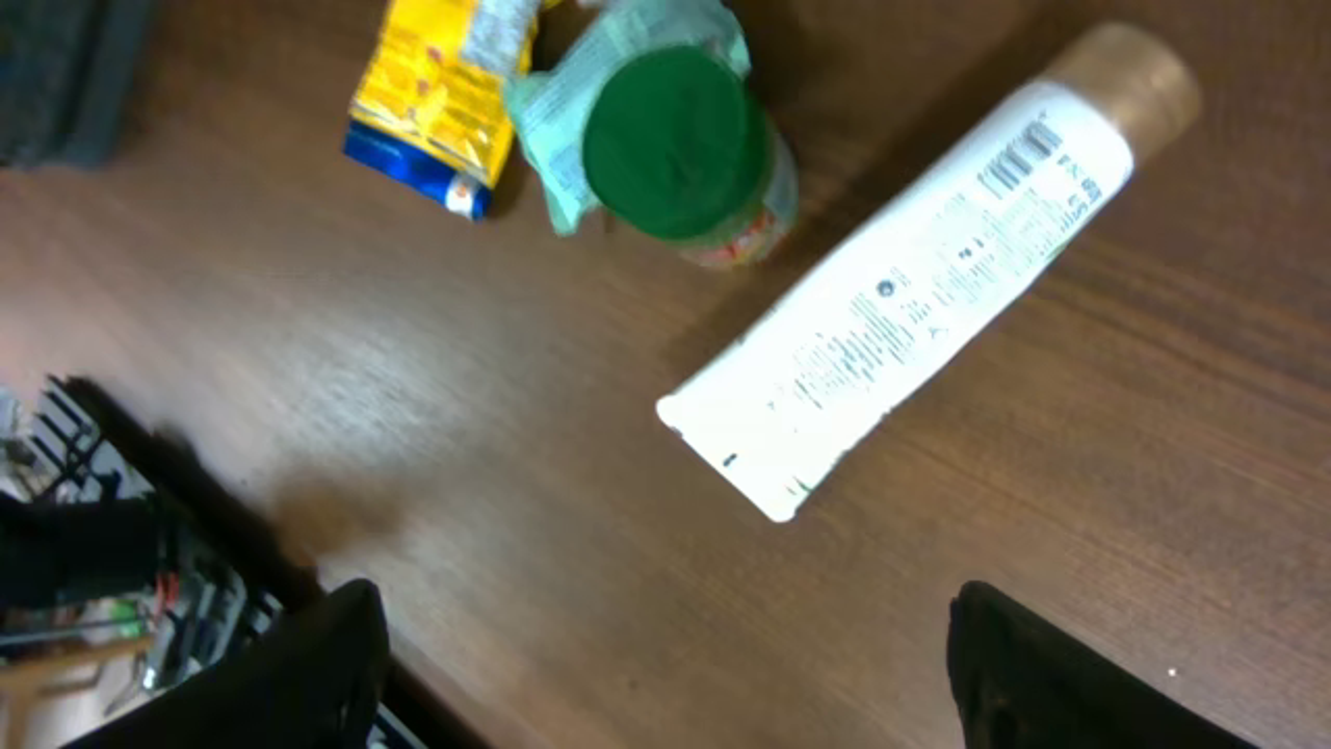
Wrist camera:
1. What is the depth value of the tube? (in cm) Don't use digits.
twenty-five centimetres
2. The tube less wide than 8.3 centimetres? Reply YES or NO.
YES
